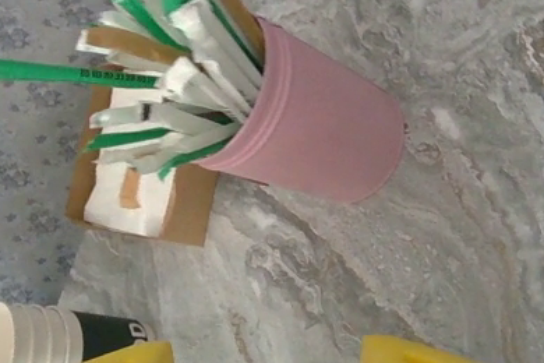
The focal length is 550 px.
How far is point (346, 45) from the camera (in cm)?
49.2
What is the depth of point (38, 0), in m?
0.672
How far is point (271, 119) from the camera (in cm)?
33.1
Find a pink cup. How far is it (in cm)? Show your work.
Pixel: (322, 134)
Edges: (287, 187), (340, 64)
Apparent size = sqrt((340 - 287)^2 + (187 - 64)^2) = 134 px
Actual size: about 9.5 cm
Distance from the camera = focal length * actual size / apparent size = 550 * 9.5 / 134 = 39.0 cm
